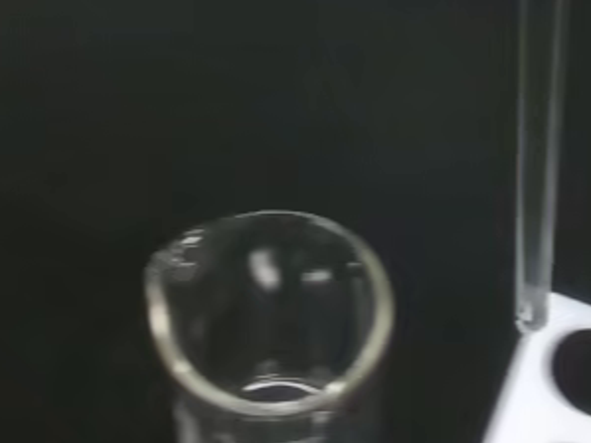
(1) Pixel (384, 44) closer than pixel (125, 285)?
A) No B) Yes
Solution: A
(2) For this image, determine the depth of pixel (145, 145).
A) 52 cm B) 6 cm C) 26 cm D) 13 cm
Solution: A
(3) Under 100 cm from the camera, pixel (8, 76)?
A) No B) Yes
Solution: B
(4) Estimate the distance from the camera to pixel (510, 80).
A) 93 cm B) 275 cm C) 160 cm D) 54 cm
Solution: D
(5) Camera distance of pixel (321, 384)?
A) 44 cm B) 20 cm
Solution: A
(6) Give me the range from the camera to pixel (335, 153).
A) 30 cm B) 89 cm C) 52 cm D) 152 cm
Solution: C
(7) Measure pixel (125, 285) to pixel (321, 384), straight line.
A) 16 cm B) 9 cm
Solution: B
